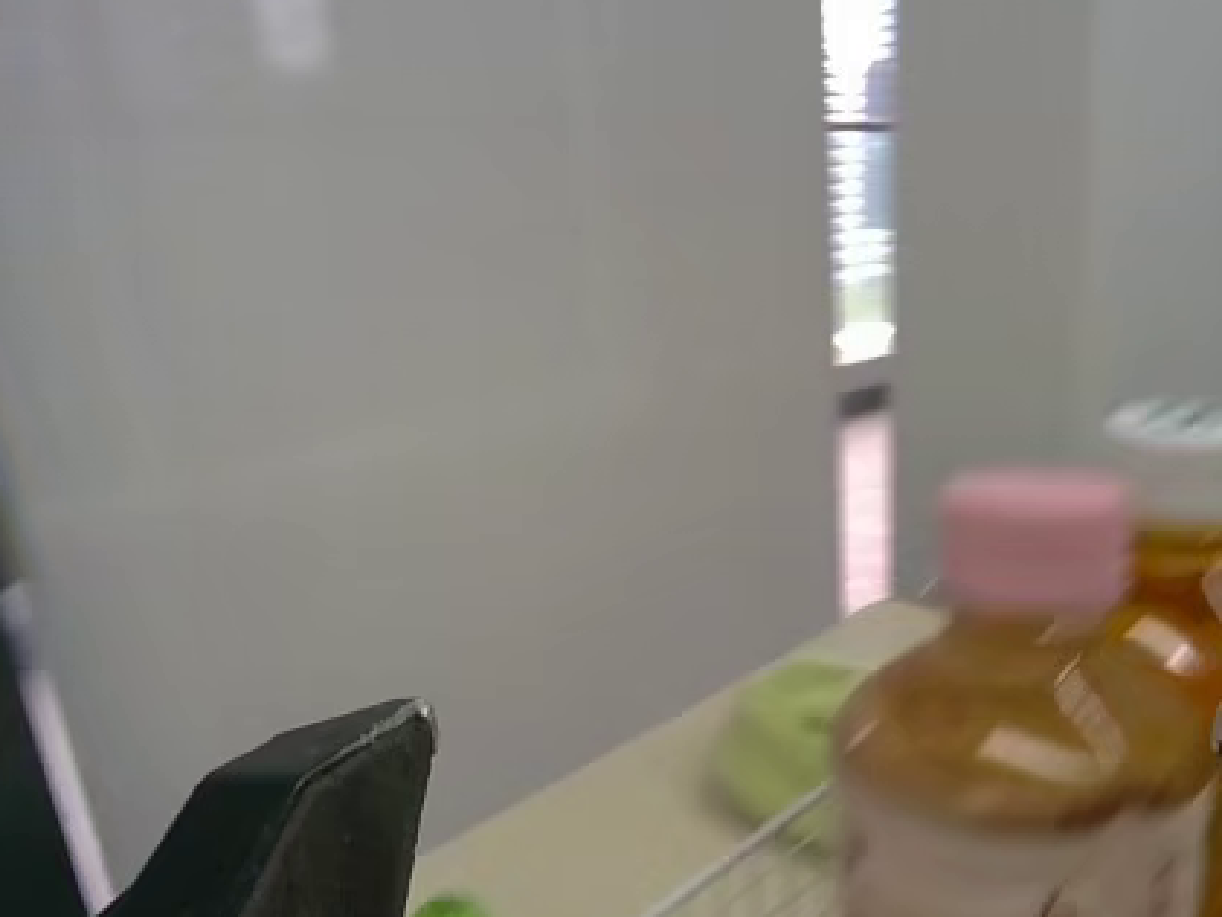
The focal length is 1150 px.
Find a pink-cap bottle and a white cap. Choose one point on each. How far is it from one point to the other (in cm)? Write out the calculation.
Pink-cap bottle: at (1028, 770), depth ≈ 18.9 cm
White cap: at (1188, 457), depth ≈ 20.8 cm
Difference in the image plane ≈ 6.4 cm
Depth difference = 20.8 - 18.9 = 1.9 cm
Distance = √(difference in the image plane² + depth difference²) = √(6.4² + 1.9²) = 6.7 cm
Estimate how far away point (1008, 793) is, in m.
0.188
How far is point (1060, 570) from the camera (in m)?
0.199
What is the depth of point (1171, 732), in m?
0.197
